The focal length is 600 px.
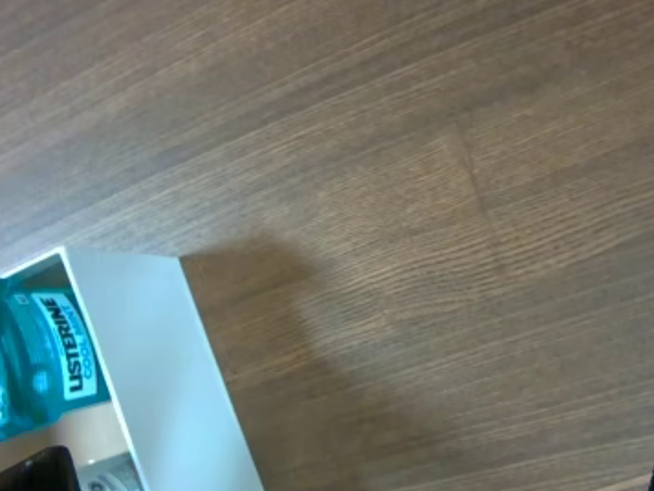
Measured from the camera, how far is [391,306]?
13.84 inches

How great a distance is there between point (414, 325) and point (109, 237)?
216 mm

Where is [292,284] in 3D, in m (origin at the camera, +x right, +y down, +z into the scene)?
(-0.020, 0.025, 0.372)

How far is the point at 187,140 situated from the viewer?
15.86 inches

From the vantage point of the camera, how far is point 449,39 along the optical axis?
1.159 feet

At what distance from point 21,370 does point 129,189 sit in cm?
16.6

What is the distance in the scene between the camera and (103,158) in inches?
16.61

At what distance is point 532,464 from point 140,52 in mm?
364

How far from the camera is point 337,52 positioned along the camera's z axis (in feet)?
1.230

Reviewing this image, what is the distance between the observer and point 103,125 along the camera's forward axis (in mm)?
424

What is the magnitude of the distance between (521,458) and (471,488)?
33mm

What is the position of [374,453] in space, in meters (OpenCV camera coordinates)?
(0.029, 0.123, 0.348)

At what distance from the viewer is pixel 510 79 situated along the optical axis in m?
0.340

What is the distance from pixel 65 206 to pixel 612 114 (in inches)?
14.17

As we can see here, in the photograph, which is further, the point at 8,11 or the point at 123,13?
the point at 8,11

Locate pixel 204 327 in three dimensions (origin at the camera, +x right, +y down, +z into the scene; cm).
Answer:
(-7.7, 5.3, 38.8)

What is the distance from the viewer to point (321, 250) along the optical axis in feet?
1.207

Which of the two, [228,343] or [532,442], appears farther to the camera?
[228,343]

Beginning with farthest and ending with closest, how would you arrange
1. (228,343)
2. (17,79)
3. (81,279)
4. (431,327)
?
1. (17,79)
2. (228,343)
3. (431,327)
4. (81,279)

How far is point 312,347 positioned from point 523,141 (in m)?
0.175

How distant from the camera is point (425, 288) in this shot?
0.346 metres

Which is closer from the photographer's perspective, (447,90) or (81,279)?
(81,279)

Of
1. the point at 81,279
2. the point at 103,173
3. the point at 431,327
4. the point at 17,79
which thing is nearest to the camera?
the point at 81,279
